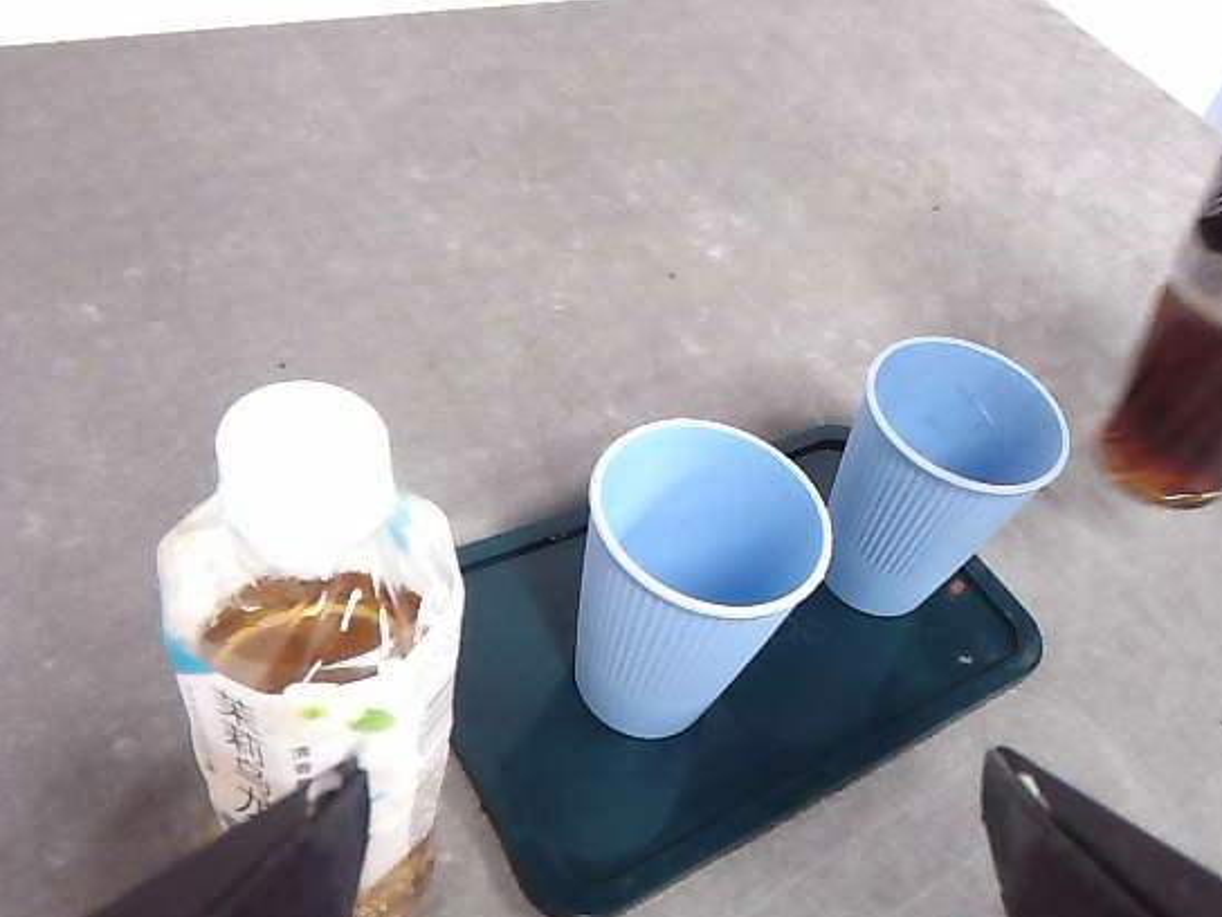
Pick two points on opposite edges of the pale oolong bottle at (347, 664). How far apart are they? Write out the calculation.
Real span ≈ 5.8 cm
Opposite edges: (174, 664), (454, 664)
Span in the image = 454 - 174 = 280 px
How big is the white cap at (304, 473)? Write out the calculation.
Real span ≈ 3.8 cm
Opposite edges: (291, 383), (319, 574)
Span in the image = √((319 - 291)² + (574 - 383)²) = 193 px
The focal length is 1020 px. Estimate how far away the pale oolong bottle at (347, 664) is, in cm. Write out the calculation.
Distance from the camera = focal length · real span / span in the image = 1020 · 5.8 / 280 = 21.1 cm
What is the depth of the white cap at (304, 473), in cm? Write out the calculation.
Distance from the camera = focal length · real span / span in the image = 1020 · 3.8 / 193 = 20.1 cm
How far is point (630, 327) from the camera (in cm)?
55.9
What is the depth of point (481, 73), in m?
0.68
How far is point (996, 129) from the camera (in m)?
0.80
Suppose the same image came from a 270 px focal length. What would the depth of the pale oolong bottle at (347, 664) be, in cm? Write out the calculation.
Distance from the camera = focal length · real span / span in the image = 270 · 5.8 / 280 = 5.6 cm
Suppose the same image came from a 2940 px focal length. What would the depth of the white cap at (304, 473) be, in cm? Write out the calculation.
Distance from the camera = focal length · real span / span in the image = 2940 · 3.8 / 193 = 57.9 cm
